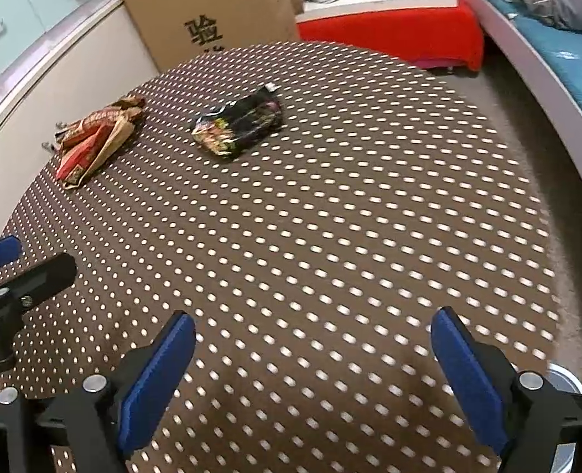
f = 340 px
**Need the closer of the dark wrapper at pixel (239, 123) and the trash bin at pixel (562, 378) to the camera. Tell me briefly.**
The dark wrapper.

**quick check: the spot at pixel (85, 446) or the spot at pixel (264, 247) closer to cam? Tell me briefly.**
Going with the spot at pixel (85, 446).

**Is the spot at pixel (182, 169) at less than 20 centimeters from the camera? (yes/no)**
No

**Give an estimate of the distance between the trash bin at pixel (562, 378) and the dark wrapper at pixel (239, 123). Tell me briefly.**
Approximately 66.6 centimeters.

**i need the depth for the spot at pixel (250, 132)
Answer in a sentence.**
It's 25.8 centimeters away.

